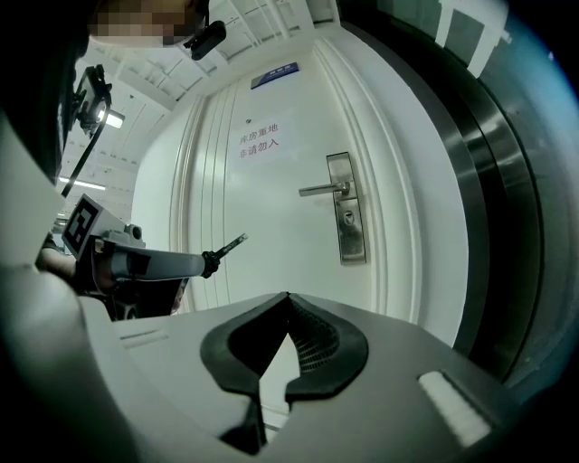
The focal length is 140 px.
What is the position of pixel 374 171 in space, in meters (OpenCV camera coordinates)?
(0.226, -0.153, 0.311)

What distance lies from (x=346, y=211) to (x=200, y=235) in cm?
60.6

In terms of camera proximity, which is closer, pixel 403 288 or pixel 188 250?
pixel 403 288

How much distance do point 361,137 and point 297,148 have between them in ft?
0.697

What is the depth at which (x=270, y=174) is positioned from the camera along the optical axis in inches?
18.06

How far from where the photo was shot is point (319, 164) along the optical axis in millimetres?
402

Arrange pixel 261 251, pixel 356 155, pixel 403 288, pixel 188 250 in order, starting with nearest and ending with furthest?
pixel 403 288 < pixel 356 155 < pixel 261 251 < pixel 188 250

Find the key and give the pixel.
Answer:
[231, 245]

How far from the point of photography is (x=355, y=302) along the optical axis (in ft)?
1.095

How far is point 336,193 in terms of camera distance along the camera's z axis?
37.2 centimetres

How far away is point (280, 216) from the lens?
1.420 ft

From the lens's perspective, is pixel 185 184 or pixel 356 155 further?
pixel 185 184

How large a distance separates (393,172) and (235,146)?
1.999 feet

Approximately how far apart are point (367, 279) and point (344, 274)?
6.7cm

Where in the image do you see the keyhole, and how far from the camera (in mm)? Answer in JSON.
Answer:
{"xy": [348, 218], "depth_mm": 353}

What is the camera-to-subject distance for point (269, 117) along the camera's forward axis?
19.22 inches

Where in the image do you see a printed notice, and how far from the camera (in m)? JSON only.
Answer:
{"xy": [258, 144], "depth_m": 0.491}

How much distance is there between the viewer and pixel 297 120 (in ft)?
1.449

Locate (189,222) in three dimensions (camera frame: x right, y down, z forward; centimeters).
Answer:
(-50.7, -3.4, 59.7)

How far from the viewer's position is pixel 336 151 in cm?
38.5
